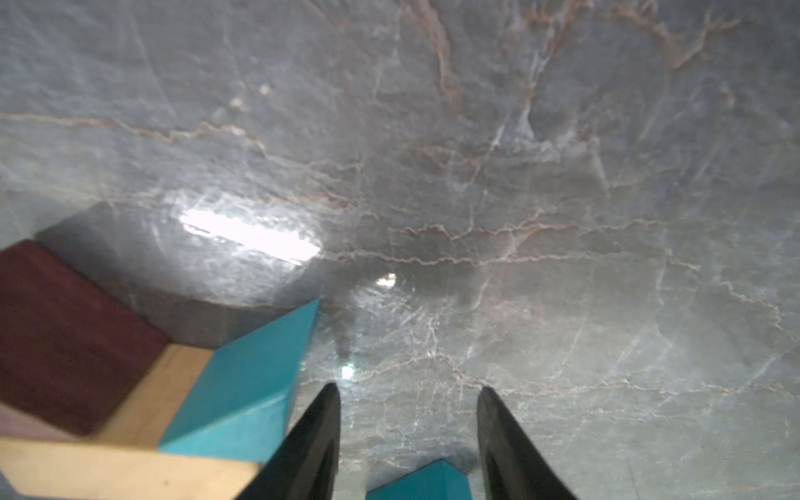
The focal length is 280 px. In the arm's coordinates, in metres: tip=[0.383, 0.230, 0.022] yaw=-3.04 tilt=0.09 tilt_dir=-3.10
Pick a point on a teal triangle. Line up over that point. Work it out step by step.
Teal triangle: pixel (229, 422)
Spot straight below the gripper: (404, 371)
Error right in the image ≈ -0.044 m
Error up in the image ≈ 0.021 m (as if seen from straight overhead; perspective puts the point's pixel below the landing spot)
Image right, in the arm's axes = (cos(yaw), sin(yaw)) = (cos(-3.04), sin(-3.04)) = (-0.995, -0.101)
Image up, in the arm's axes = (-sin(yaw), cos(yaw)) = (0.101, -0.995)
Move = error right · image right + error up · image up = -0.044 · (-0.995, -0.101) + 0.021 · (0.101, -0.995) = (0.046, -0.016) m
New position = tip + move = (0.383, 0.230) + (0.046, -0.016) = (0.429, 0.214) m
Distance to move = √(0.046² + (-0.016)²) = 0.049 m
Lined up already (within 0.02 m)? 0.049 ≥ 0.02, so no
